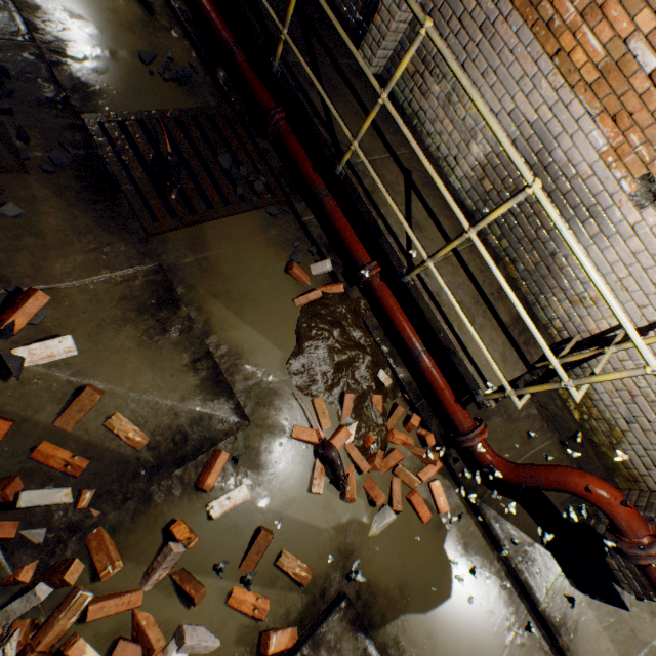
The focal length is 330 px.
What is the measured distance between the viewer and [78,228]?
2768 millimetres

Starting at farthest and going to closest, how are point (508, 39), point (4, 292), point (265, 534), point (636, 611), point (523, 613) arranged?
1. point (636, 611)
2. point (523, 613)
3. point (508, 39)
4. point (265, 534)
5. point (4, 292)

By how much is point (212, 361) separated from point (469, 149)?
3451mm

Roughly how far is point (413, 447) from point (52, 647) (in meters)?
3.19

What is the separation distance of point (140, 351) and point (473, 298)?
3.12 meters

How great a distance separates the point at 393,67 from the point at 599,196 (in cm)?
265

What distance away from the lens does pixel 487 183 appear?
11.7 feet

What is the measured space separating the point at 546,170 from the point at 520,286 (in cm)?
120

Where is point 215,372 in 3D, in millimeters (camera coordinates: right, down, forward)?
(-991, 394, 2896)

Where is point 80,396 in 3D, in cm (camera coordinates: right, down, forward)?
(-171, 47, 226)

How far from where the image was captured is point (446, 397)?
3.42 m

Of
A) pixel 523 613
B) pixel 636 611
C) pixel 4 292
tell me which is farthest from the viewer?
pixel 636 611

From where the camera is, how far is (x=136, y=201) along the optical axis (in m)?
3.17

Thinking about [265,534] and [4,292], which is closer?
[4,292]

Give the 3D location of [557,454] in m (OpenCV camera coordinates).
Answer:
(2.76, 1.52, 3.95)

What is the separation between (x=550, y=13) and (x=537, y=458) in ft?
14.3

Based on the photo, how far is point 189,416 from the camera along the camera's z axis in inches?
106

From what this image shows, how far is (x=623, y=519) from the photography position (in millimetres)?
2502

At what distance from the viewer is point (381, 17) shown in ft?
11.4

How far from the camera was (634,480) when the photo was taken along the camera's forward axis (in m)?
3.65

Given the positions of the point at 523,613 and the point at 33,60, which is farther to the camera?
the point at 523,613

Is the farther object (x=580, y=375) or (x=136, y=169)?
(x=580, y=375)

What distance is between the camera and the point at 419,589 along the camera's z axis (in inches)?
125
